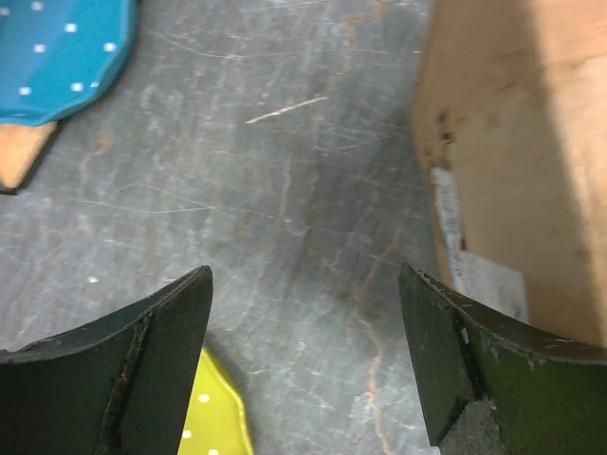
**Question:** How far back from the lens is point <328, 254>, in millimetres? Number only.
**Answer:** 298

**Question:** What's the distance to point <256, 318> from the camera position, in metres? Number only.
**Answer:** 0.31

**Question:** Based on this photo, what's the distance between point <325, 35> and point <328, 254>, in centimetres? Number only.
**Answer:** 17

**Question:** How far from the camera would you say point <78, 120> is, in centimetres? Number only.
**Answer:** 33

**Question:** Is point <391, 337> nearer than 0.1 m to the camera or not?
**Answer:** no

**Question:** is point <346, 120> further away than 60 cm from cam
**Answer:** no

